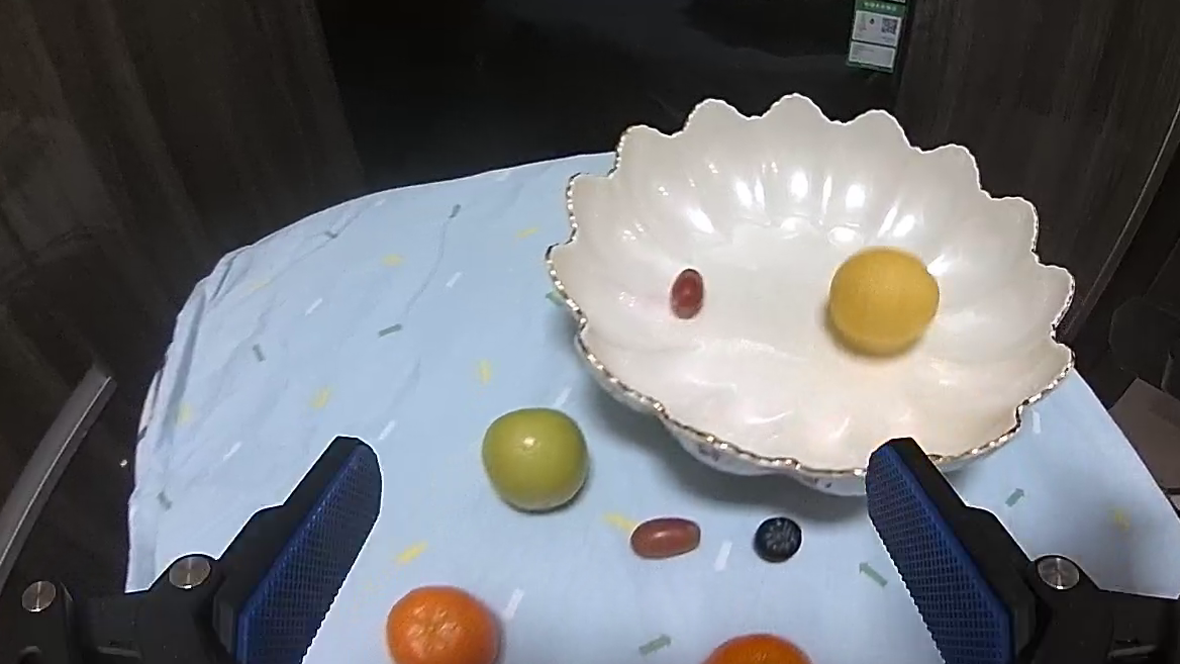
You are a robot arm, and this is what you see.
Question: Should a gripper that must stay clear of the green fruit at (531, 447) avoid moving right from the yellow lemon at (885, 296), as seen by the camera?
Answer: no

Question: Which thirds line could the yellow lemon reach without crossing the centre of the frame: right or left?
Answer: right

